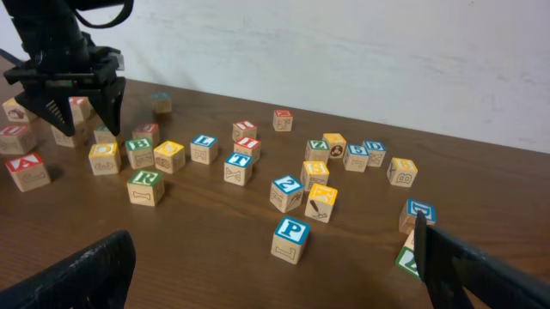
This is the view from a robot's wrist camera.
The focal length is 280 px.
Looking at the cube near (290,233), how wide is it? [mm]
It's about 30 mm across.
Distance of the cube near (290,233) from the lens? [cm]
27.5 cm, roughly.
